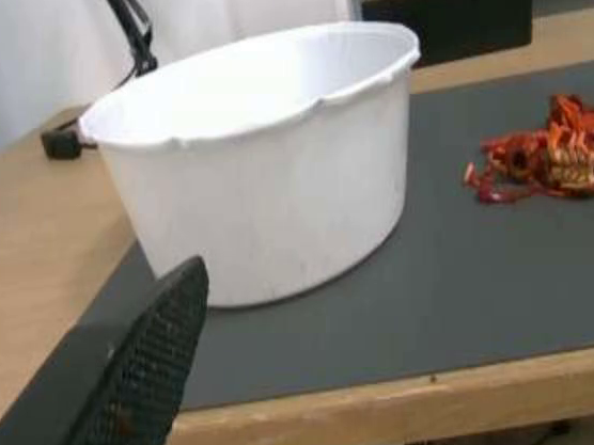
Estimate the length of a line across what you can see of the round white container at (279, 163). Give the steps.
Physical span ≈ 17.7 cm
Edges: (127, 214), (409, 120)
Apparent span = √((409 - 127)² + (214 - 120)²) = 297 px
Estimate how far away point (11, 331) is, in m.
0.35
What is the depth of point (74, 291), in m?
0.38
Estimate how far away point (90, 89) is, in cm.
91.5
